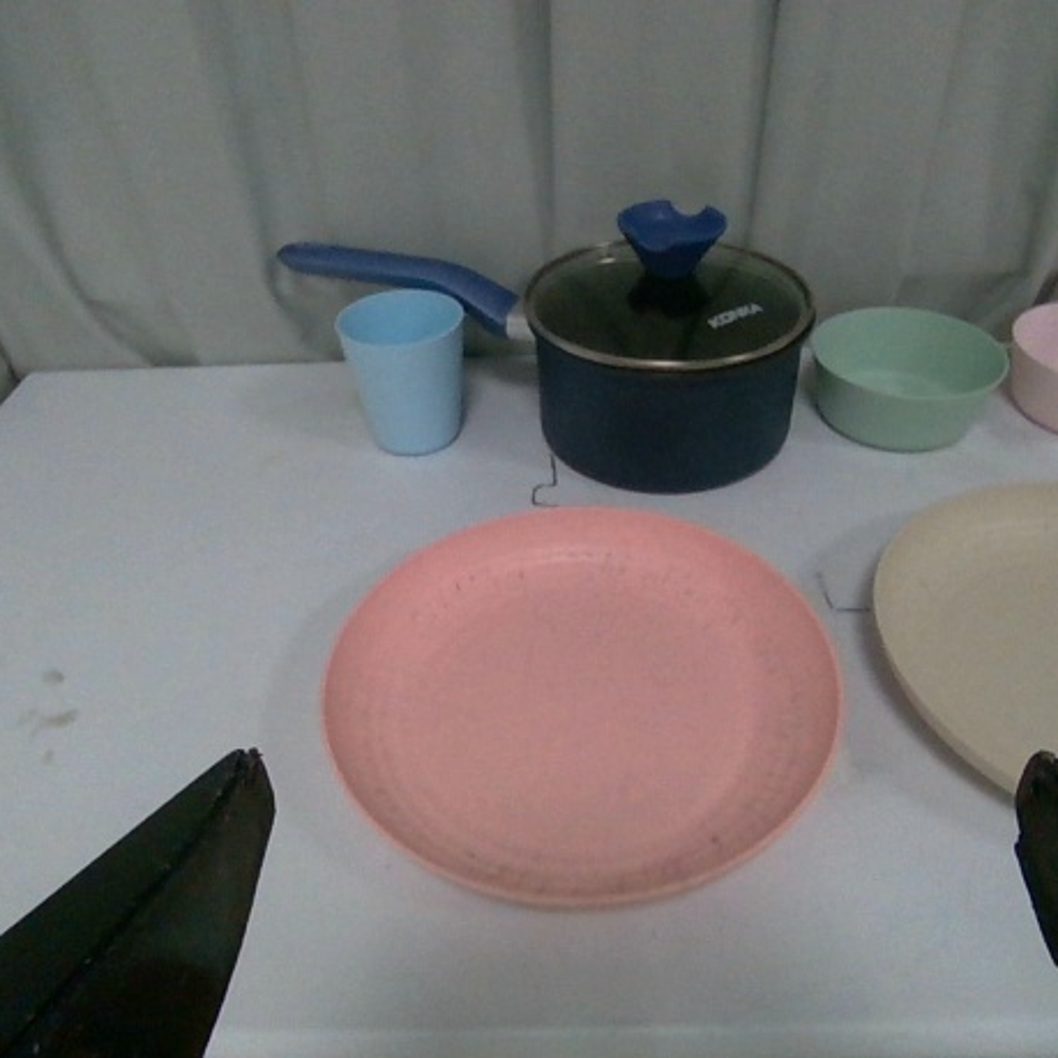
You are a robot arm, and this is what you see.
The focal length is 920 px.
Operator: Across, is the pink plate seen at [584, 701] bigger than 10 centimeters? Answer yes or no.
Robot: Yes
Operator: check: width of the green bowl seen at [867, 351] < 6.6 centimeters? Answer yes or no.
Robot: No
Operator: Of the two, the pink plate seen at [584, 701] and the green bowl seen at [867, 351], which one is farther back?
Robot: Looks like the green bowl.
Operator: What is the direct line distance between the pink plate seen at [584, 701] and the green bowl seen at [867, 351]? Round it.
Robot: My estimate is 35 centimeters.
